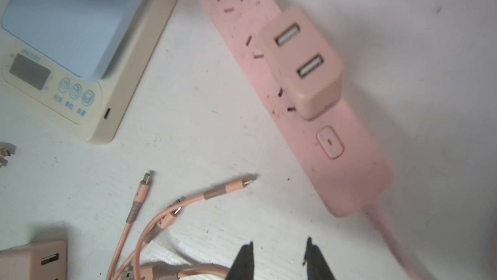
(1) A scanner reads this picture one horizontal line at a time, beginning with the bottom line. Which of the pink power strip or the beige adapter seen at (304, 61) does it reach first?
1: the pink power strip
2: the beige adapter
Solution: 1: the pink power strip
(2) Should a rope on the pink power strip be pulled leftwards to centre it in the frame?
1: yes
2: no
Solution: 1: yes
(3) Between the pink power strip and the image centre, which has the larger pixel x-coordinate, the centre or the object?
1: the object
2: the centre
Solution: 1: the object
